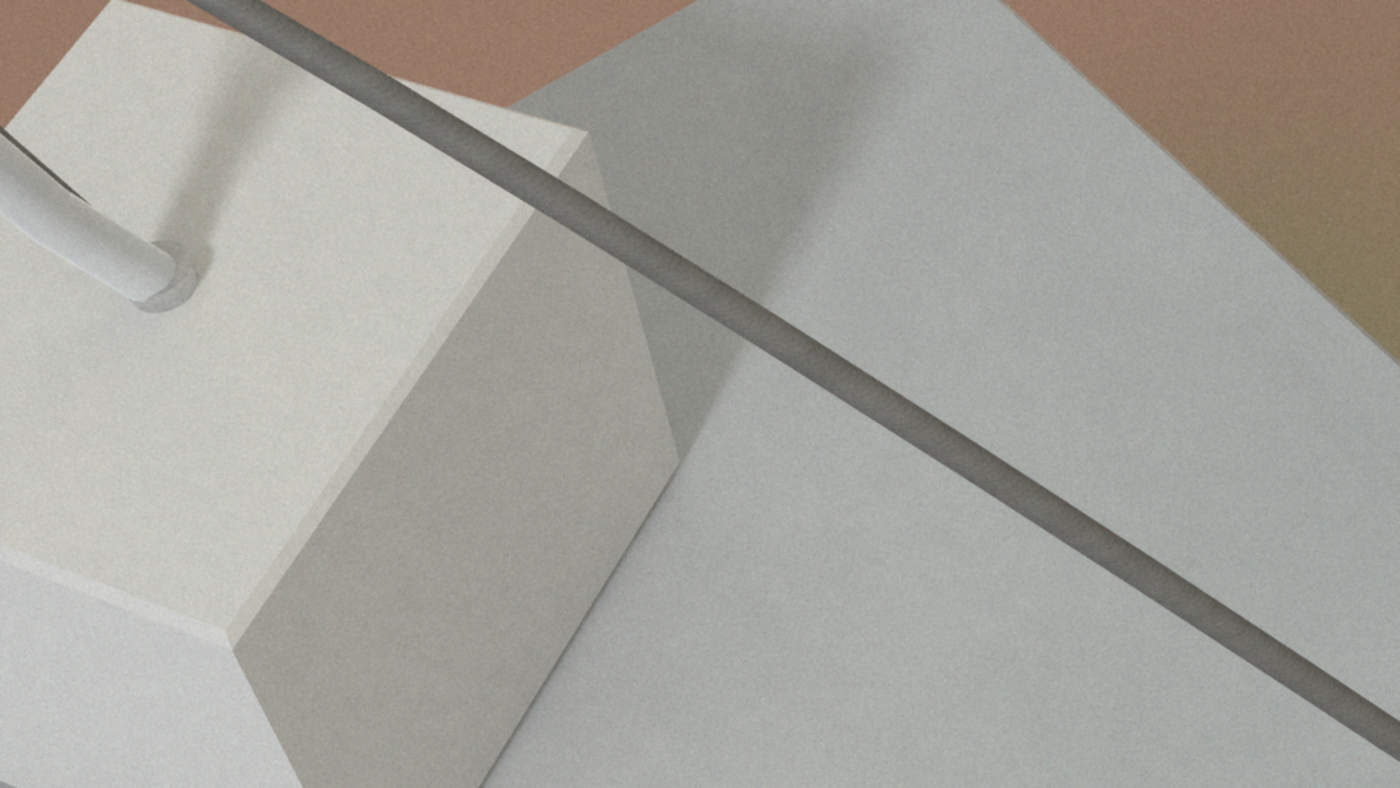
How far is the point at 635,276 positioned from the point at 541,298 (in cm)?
11.8

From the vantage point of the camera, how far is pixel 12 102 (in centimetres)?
183.4

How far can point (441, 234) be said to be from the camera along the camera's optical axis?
1.792 feet

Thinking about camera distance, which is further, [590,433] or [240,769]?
[590,433]

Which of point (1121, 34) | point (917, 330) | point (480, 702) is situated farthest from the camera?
point (1121, 34)

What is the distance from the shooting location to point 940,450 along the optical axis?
385 millimetres

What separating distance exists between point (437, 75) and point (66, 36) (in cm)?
25.5

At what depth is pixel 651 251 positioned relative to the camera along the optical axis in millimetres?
375

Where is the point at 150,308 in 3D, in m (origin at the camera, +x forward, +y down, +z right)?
(0.545, -0.016, -0.101)

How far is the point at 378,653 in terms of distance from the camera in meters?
0.54

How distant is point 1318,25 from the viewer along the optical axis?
1.70 metres

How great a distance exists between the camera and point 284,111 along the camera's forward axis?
0.57 meters

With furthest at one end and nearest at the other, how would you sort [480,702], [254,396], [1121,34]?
[1121,34] > [480,702] > [254,396]

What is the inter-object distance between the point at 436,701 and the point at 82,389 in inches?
3.63

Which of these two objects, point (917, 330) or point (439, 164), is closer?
point (439, 164)

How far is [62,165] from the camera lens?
57.4cm

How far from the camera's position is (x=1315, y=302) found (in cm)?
64.2

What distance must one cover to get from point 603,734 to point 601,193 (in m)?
0.11

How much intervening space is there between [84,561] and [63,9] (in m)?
1.43

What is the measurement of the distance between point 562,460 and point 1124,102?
1.14 meters

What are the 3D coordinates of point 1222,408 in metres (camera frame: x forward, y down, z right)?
(0.629, 0.003, 0.111)

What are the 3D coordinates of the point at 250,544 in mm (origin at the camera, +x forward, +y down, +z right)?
(508, 26, -77)

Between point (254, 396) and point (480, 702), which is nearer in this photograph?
point (254, 396)
